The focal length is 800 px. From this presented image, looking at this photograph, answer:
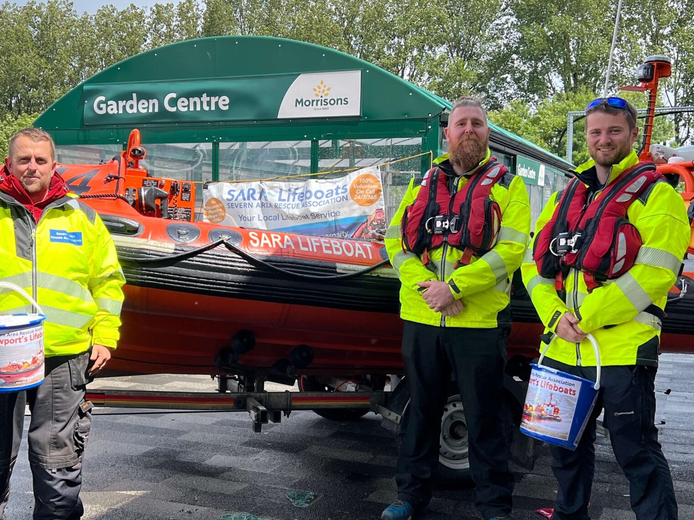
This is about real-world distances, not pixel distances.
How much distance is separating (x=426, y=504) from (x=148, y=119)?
451 cm

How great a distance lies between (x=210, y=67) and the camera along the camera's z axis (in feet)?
22.2

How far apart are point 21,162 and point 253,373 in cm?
189

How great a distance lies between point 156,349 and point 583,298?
2305mm

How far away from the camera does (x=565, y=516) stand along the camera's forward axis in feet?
11.5

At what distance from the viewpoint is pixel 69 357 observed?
3.19m

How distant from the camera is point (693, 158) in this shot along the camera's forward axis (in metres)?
4.92

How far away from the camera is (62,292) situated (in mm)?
3126

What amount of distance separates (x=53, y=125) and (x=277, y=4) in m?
42.6

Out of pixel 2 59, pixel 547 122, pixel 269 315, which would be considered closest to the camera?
pixel 269 315

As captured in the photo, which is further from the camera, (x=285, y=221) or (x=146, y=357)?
(x=285, y=221)

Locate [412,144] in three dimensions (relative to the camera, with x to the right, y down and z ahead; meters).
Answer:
(0.51, -0.91, 6.34)

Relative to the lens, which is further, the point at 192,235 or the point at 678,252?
the point at 192,235

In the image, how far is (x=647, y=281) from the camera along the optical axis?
3.12 meters

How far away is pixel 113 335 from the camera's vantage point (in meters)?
3.28

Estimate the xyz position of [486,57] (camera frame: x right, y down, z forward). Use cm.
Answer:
(802, -1177, 4704)

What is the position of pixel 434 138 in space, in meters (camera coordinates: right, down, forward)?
(0.68, -0.95, 6.30)

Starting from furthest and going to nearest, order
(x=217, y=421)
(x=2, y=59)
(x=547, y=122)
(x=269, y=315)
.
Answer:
(x=2, y=59)
(x=547, y=122)
(x=217, y=421)
(x=269, y=315)

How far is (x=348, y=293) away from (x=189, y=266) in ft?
2.87

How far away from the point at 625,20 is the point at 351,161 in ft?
142

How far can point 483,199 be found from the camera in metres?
3.54

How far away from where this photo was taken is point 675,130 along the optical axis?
44809mm

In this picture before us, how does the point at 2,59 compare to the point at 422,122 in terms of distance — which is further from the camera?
the point at 2,59
